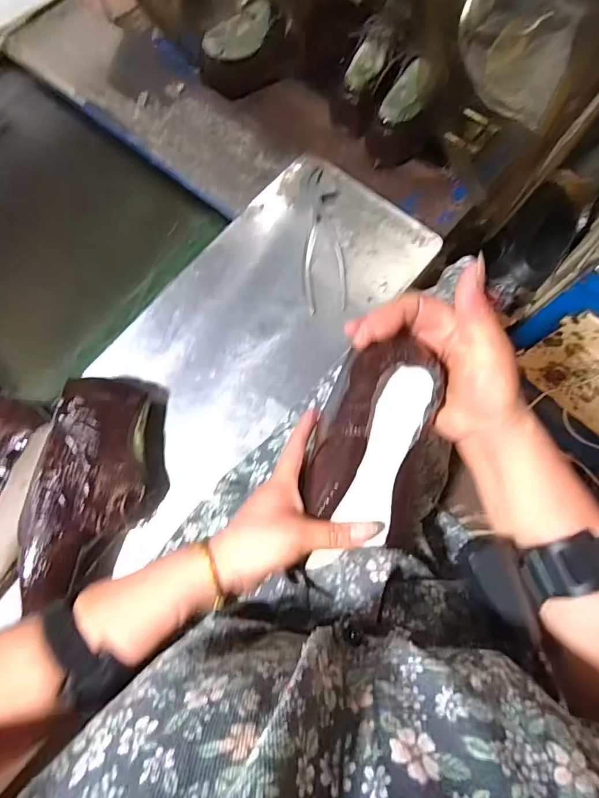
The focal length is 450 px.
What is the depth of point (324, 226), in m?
0.55
